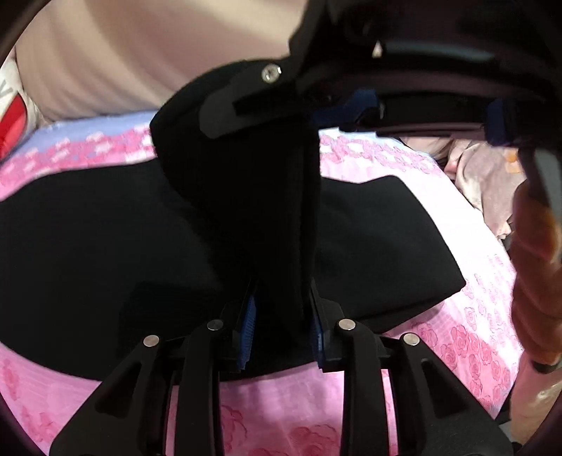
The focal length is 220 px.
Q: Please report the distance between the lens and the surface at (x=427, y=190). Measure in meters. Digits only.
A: 0.384
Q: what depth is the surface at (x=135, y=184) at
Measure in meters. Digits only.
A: 0.172
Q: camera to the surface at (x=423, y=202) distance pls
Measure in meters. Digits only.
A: 0.336
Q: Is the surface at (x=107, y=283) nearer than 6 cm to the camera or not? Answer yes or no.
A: No.
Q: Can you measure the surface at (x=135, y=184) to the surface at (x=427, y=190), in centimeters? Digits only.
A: 50.8
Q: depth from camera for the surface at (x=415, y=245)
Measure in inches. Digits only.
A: 7.3
